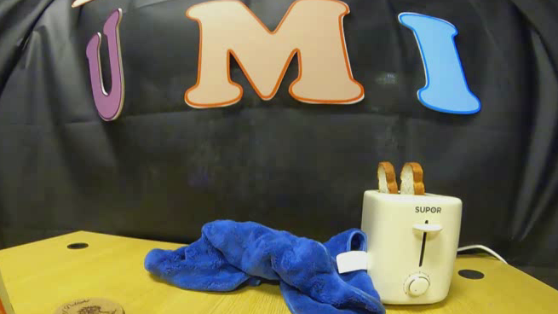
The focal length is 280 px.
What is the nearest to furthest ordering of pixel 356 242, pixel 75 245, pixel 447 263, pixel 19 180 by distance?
pixel 447 263, pixel 356 242, pixel 75 245, pixel 19 180

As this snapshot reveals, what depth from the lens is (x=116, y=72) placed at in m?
0.529

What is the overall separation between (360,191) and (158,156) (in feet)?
1.517

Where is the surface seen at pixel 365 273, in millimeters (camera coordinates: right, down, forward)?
(134, 188, 358)

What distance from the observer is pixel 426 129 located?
0.547 m

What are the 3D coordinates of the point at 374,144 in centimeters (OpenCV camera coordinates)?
(20.3, -3.6, 56.2)

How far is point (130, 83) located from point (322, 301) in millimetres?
676

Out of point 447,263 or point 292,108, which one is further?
point 292,108

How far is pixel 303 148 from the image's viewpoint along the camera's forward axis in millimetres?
574

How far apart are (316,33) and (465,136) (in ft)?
1.375

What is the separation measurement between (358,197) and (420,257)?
25.6 cm

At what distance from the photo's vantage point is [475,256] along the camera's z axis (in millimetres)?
523

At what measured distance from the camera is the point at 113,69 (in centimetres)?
52.9

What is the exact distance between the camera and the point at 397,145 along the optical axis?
1.827ft

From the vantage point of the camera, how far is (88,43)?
57.4 cm

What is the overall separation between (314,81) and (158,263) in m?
0.509

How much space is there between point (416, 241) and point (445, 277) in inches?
3.31

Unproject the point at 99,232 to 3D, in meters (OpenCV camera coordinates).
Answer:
(-0.501, 0.219, 0.617)

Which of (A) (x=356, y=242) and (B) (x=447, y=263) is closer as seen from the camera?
(B) (x=447, y=263)

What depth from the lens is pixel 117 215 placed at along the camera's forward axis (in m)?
0.607

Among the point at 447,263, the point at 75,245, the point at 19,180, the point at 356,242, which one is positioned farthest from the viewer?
the point at 19,180

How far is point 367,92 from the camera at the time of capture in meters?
0.568
